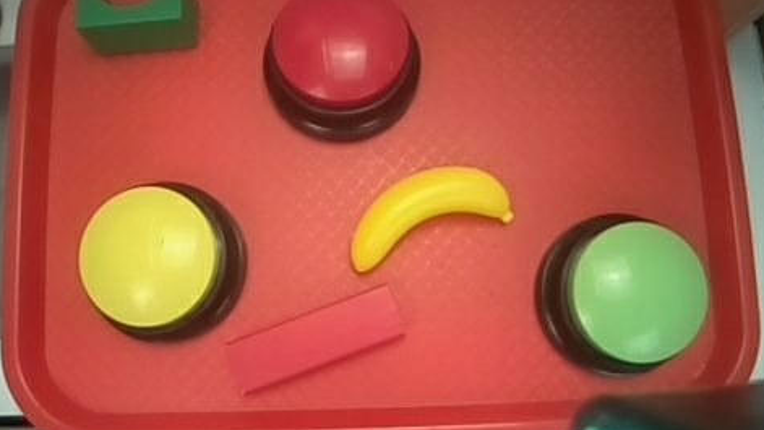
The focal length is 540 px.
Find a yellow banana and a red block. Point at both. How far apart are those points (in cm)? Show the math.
Yellow banana: pixel (424, 210), depth ≈ 27.6 cm
Red block: pixel (313, 338), depth ≈ 27.4 cm
Gap across the image ≈ 8.7 cm
Depth gap = 27.6 − 27.4 = 0.2 cm
Total distance = √(gap across the image² + depth gap²) = √(8.7² + 0.2²) = 8.7 cm
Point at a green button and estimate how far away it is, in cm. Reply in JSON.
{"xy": [635, 292], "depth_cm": 25.7}
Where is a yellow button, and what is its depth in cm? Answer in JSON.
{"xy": [148, 255], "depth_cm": 25.4}
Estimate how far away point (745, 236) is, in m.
0.28
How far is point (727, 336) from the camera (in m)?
0.28
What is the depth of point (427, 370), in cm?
28.7
